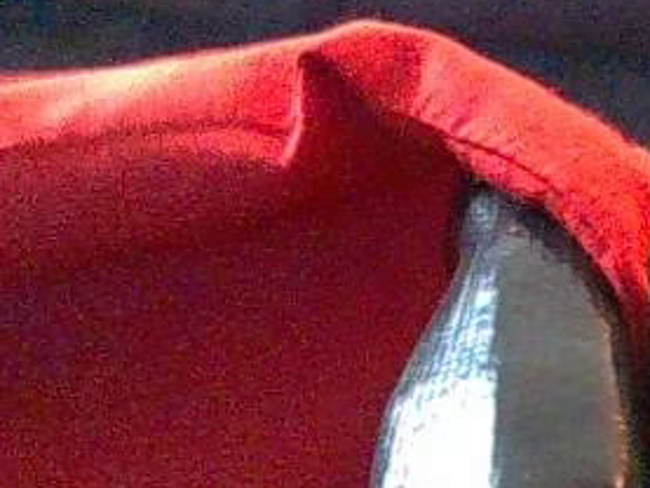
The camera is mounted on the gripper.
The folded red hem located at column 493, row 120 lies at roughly 2.8 in from the camera.
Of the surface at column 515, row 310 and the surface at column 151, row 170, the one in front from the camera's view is the surface at column 515, row 310.
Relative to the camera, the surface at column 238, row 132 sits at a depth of 3.4 in.
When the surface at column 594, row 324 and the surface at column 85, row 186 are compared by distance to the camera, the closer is the surface at column 594, row 324.
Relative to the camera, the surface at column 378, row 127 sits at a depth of 3.1 in.
